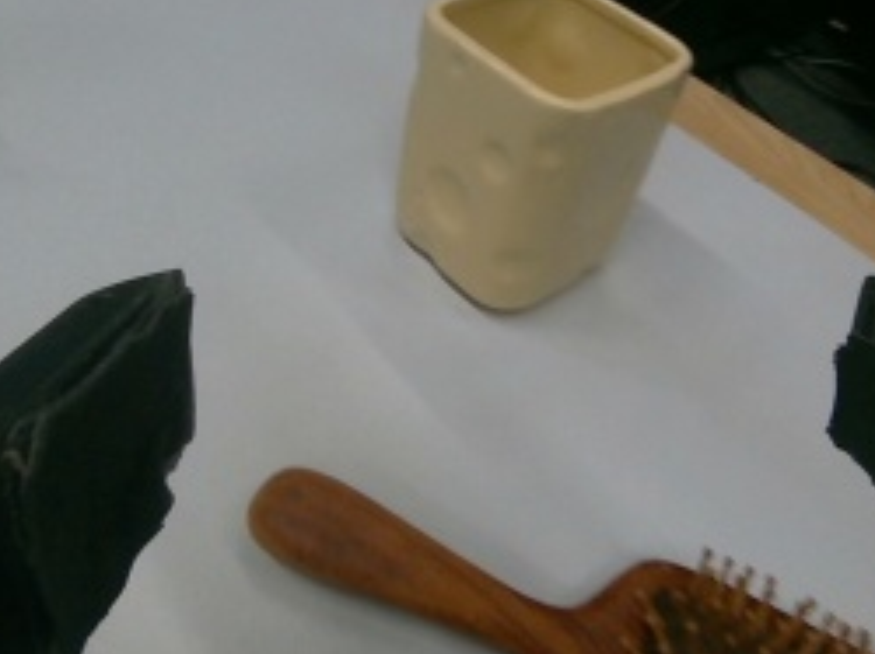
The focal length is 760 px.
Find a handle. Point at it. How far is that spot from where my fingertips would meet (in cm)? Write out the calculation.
Where the fingertips would meet: at (496, 313), depth ≈ 11.2 cm
Handle: at (327, 529), depth ≈ 23.2 cm
Forward = object depth - fingertip depth = 23.2 - 11.2 = 12.0 cm
Right of the fingertips ≈ -4.2 cm
Down from the fingertips ≈ 7.3 cm
Straight-line distance = sqrt(forward^2 + right^2 + down^2) = sqrt(12.0^2 + (-4.2)^2 + 7.3^2) = 14.7 cm
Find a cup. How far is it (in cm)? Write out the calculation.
Pixel: (484, 176)
Edge pixels: (411, 93), (636, 189)
Span in the image = sqrt((636 - 411)^2 + (189 - 93)^2) = 245 px
True span ≈ 9.8 cm
Distance = focal length * true span / span in the image = 760 * 9.8 / 245 = 30.4 cm
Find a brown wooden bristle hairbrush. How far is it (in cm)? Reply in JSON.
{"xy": [677, 627], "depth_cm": 22.3}
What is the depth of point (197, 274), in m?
0.32
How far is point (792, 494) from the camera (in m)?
0.29
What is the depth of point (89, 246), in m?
0.32
